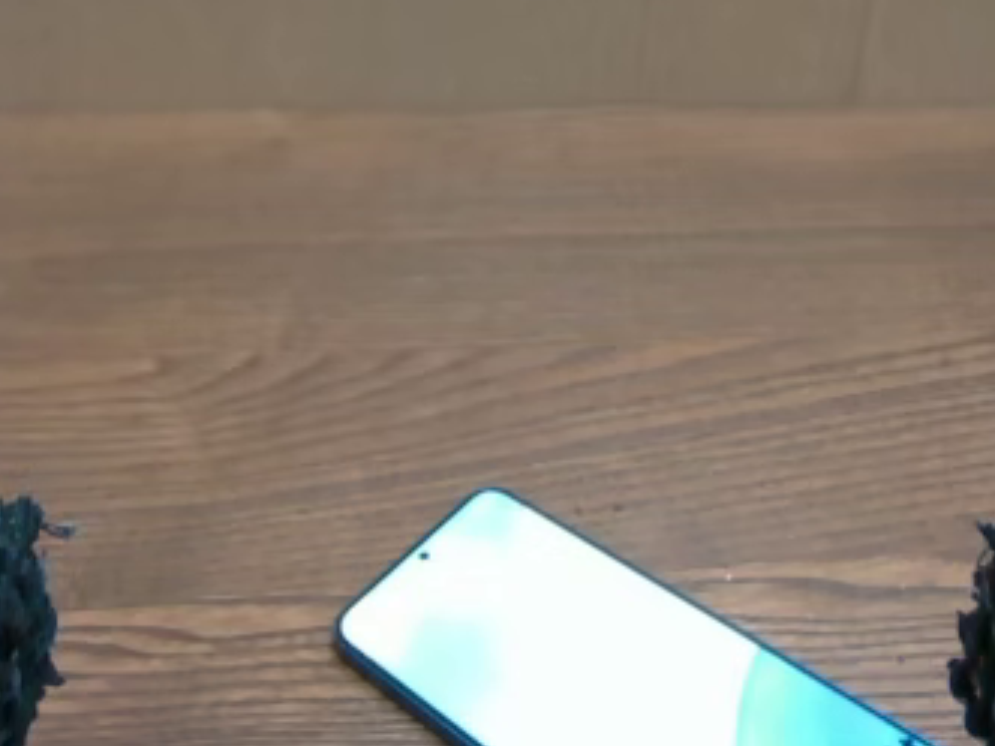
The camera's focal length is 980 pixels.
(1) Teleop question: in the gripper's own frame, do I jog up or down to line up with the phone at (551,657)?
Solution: Down.
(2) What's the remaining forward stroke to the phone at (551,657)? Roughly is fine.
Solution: Around 12 cm.
